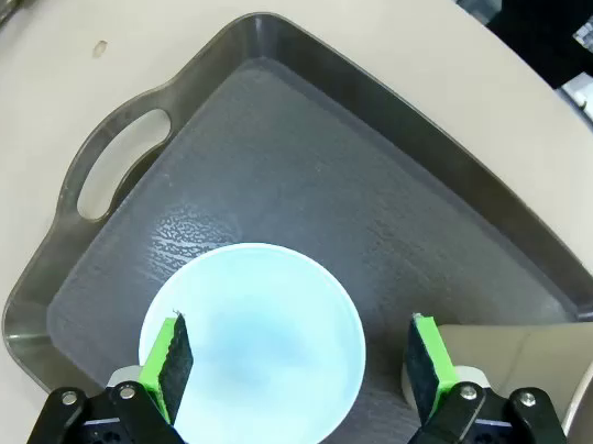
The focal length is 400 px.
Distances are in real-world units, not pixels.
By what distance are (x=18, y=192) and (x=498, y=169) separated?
0.363m

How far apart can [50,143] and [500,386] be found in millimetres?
304

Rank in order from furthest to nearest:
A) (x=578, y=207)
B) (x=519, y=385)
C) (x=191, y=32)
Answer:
(x=578, y=207) → (x=191, y=32) → (x=519, y=385)

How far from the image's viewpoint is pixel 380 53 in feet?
0.944

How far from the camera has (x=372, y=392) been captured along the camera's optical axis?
24.5 cm

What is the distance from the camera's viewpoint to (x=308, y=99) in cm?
26.9

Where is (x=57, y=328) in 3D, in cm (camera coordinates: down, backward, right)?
(7.0, -22.4, -15.6)

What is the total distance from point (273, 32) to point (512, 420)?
26.0cm

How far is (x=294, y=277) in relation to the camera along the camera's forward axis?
0.196m

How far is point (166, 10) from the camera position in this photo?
10.57 inches

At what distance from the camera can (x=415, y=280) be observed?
0.260 m

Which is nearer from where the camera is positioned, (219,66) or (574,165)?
(219,66)

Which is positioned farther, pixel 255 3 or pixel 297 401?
pixel 255 3

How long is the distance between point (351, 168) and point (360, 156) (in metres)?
0.011

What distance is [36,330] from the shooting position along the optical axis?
0.707 feet

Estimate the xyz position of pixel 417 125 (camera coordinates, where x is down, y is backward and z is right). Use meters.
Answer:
(-0.065, -0.258, 0.082)

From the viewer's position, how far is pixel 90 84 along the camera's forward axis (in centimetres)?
25.2
